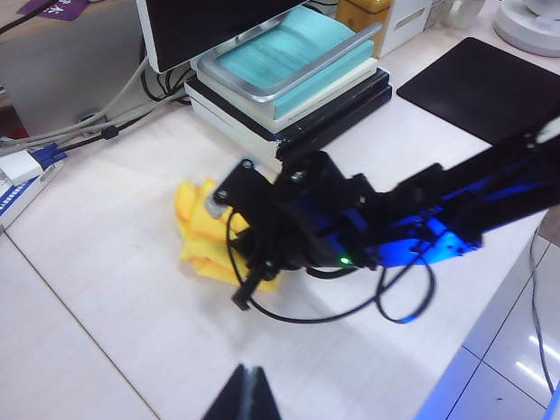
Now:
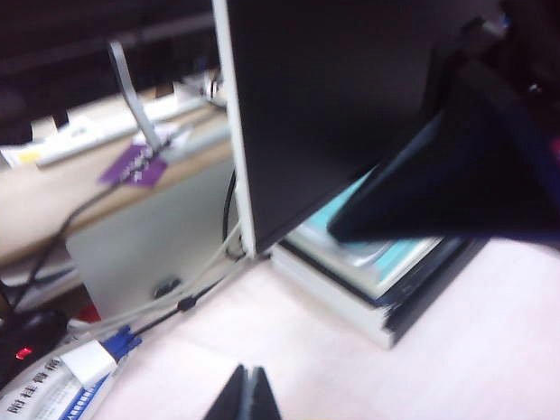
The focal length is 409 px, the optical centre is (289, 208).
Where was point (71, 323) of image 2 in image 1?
[3, 139]
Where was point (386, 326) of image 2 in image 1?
[279, 155]
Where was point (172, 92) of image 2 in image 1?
out of view
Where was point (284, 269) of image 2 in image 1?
[200, 111]
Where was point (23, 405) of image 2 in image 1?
out of view
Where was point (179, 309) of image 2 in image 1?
[102, 136]
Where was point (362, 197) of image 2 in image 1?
moved
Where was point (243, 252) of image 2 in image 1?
[164, 95]
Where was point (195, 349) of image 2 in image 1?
[117, 168]
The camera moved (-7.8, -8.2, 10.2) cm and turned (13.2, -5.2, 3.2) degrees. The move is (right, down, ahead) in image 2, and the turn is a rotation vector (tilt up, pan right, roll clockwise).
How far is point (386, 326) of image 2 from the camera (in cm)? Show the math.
Same point in image 1: (279, 155)
Lens distortion: small
Corrected for the turn = (279, 155) rotated by (-13.2, 5.2, -3.2) degrees = (316, 249)
Disparity in y = 249 - 326 = -77 px
Pixels from centre = 249 - 208 = 41 px
Depth = (focal length × move down - pixels from centre × move ahead) / disparity = (409 × (-8.2) - 41 × 10.2) / (-77) = (-3353.8 - 418.2) / (-77) = -3772 / (-77) = 49.0 cm
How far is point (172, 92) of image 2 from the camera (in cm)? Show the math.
Same point in image 1: out of view, so can't triangulate
Depth by eye ≈ 73.4 cm
